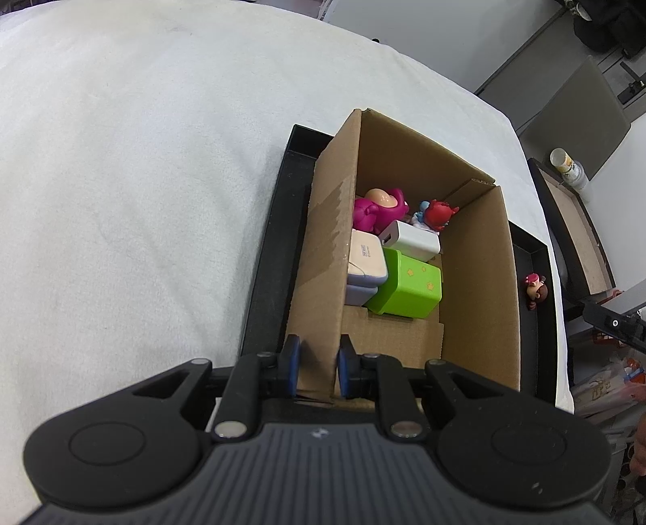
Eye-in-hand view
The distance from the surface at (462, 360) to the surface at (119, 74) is 483 millimetres.
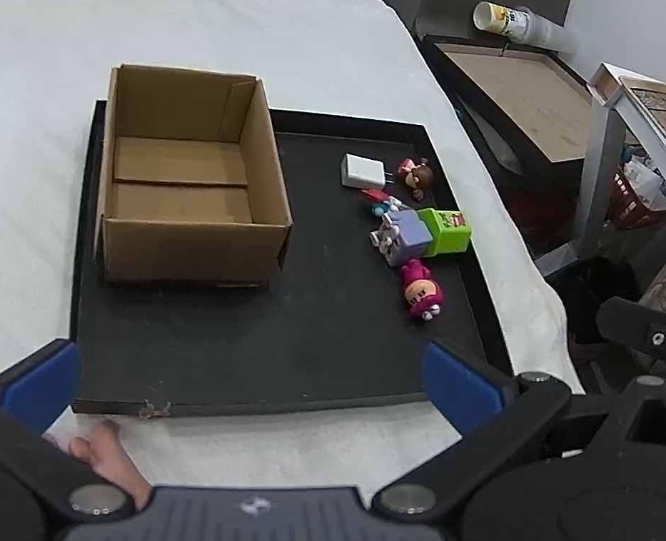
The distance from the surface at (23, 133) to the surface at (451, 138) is 553 millimetres.
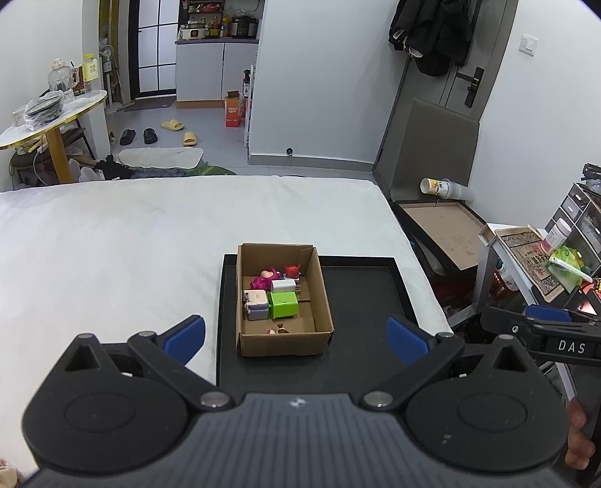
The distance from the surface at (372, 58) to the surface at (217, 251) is 1537 millimetres.
